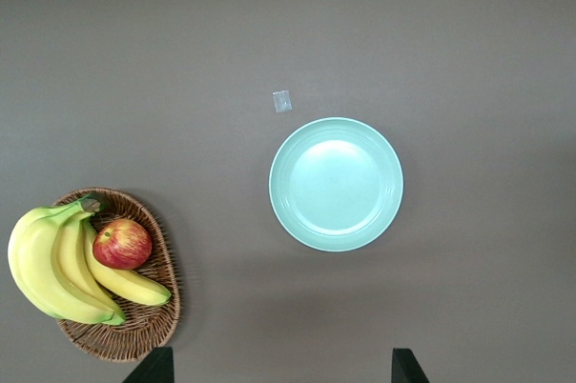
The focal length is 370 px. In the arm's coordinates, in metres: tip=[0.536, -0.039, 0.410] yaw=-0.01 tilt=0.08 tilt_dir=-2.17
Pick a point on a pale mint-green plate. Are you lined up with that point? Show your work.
Pale mint-green plate: at (337, 179)
Going straight down, the gripper lands at: (312, 216)
Offset right in the image ≈ 0.038 m
Offset up in the image ≈ 0.056 m
Image right, in the arm's axes = (cos(yaw), sin(yaw)) = (cos(-0.01), sin(-0.01)) = (1.000, -0.010)
Image up, in the arm's axes = (-sin(yaw), cos(yaw)) = (0.010, 1.000)
Move = offset right × image right + offset up × image up = 0.038 × (1.000, -0.010) + 0.056 × (0.010, 1.000) = (0.039, 0.056) m
Target = tip + move = (0.536, -0.039) + (0.039, 0.056) = (0.575, 0.017) m
Length of the move = √(0.039² + 0.056²) = 0.068 m
Lined up (within 0.02 m)? 0.068 ≥ 0.02, so no
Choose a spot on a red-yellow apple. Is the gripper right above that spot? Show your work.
Red-yellow apple: at (123, 245)
Going straight down, the gripper lands at: (312, 216)
Offset right in the image ≈ -0.270 m
Offset up in the image ≈ -0.031 m
Image right, in the arm's axes = (cos(yaw), sin(yaw)) = (cos(-0.01), sin(-0.01)) = (1.000, -0.010)
Image up, in the arm's axes = (-sin(yaw), cos(yaw)) = (0.010, 1.000)
Move = offset right × image right + offset up × image up = -0.270 × (1.000, -0.010) + (-0.031) × (0.010, 1.000) = (-0.270, -0.028) m
Target = tip + move = (0.536, -0.039) + (-0.270, -0.028) = (0.266, -0.067) m
Length of the move = √((-0.270)² + (-0.028)²) = 0.271 m
Lined up (within 0.02 m)? 0.271 ≥ 0.02, so no
